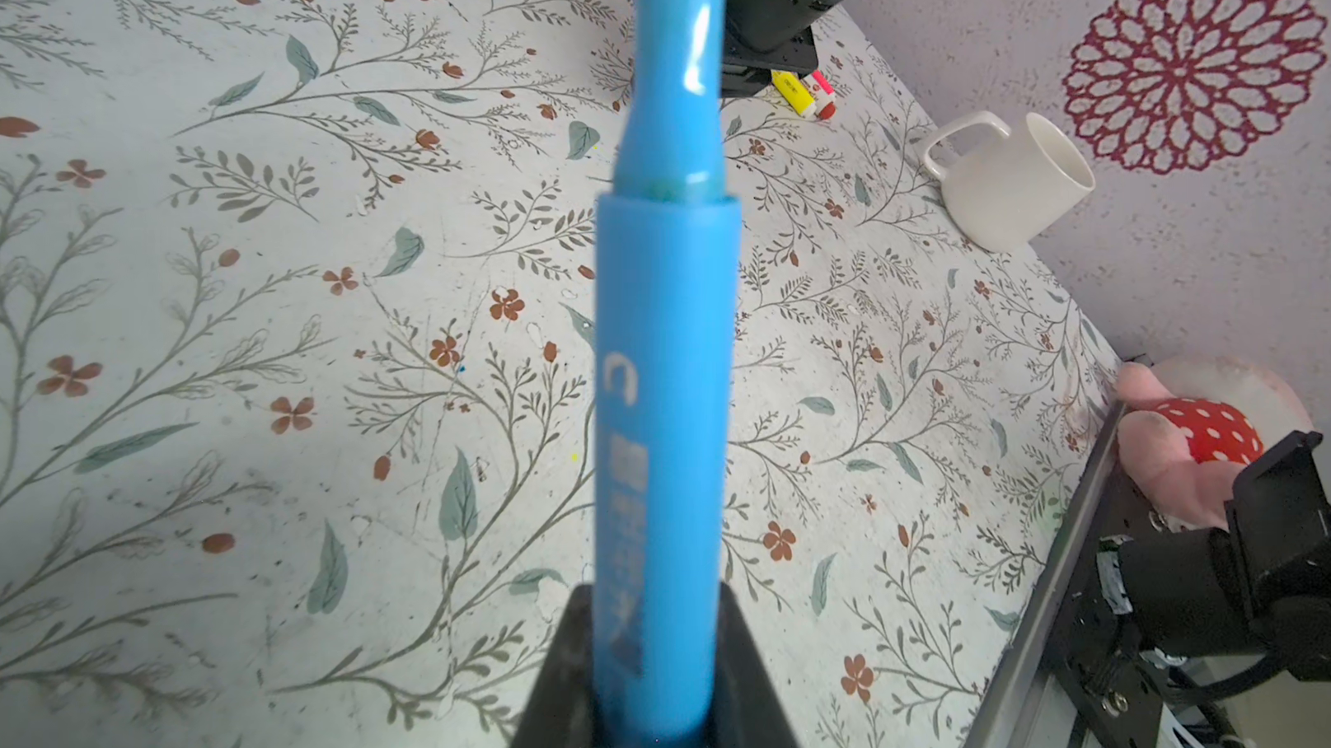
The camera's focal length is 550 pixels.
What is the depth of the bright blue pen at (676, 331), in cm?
5.5
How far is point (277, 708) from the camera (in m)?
0.164
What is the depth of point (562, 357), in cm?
26.2
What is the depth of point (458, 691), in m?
0.185
